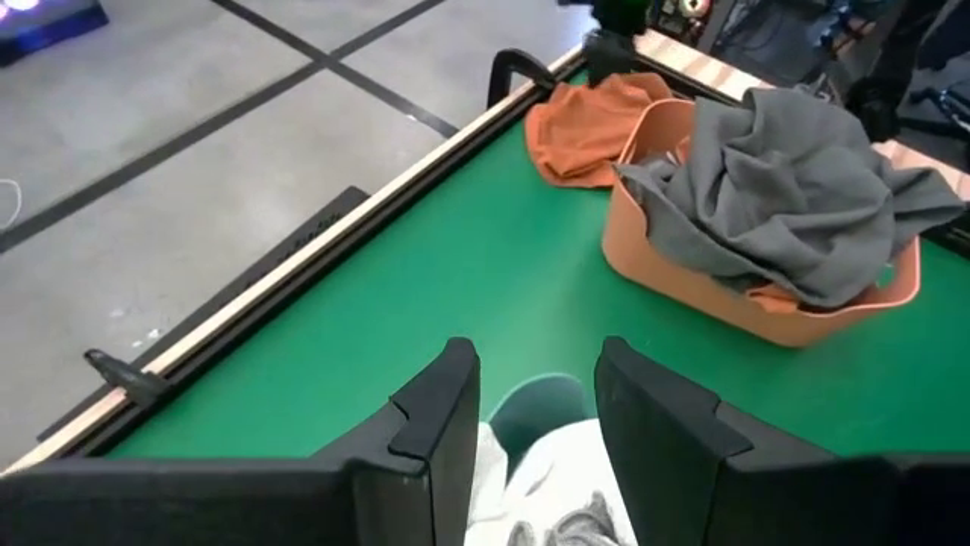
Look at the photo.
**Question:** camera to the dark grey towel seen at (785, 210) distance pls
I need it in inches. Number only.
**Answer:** 17.8

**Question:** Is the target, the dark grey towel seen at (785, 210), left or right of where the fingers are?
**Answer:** right

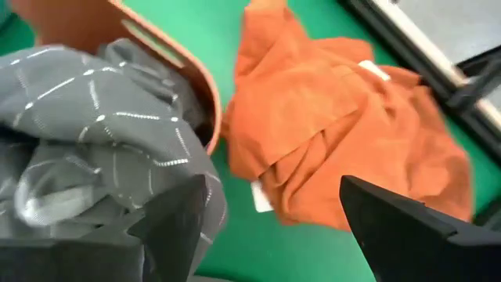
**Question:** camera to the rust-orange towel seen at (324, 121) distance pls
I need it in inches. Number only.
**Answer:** 9.7

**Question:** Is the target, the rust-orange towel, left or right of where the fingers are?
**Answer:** right

